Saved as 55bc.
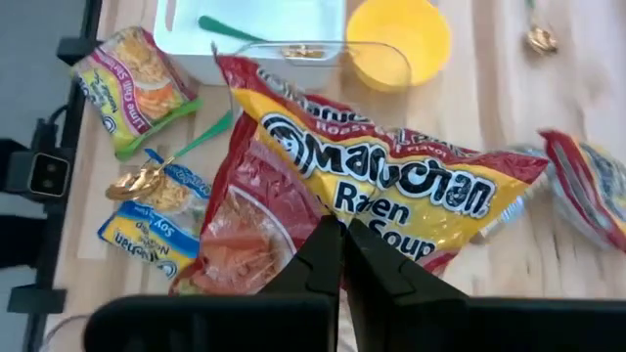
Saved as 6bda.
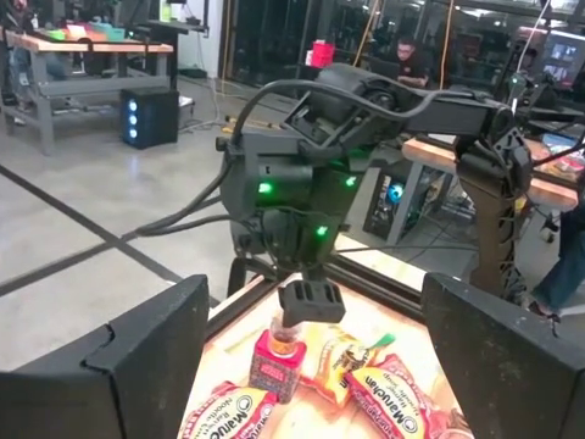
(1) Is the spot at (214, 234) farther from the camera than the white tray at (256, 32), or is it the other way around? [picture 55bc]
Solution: The white tray at (256, 32).
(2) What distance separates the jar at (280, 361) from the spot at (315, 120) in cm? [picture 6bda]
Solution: 32.0 cm.
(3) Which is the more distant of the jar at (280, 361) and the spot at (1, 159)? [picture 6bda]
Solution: The spot at (1, 159).
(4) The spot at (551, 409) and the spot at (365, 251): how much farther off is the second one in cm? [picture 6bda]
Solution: 87.8 cm.
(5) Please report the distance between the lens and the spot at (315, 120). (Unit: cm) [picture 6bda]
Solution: 35.9 cm.
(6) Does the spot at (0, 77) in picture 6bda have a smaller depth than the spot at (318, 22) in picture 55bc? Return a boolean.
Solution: False
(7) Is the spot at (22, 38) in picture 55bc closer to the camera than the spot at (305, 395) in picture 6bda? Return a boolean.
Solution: True
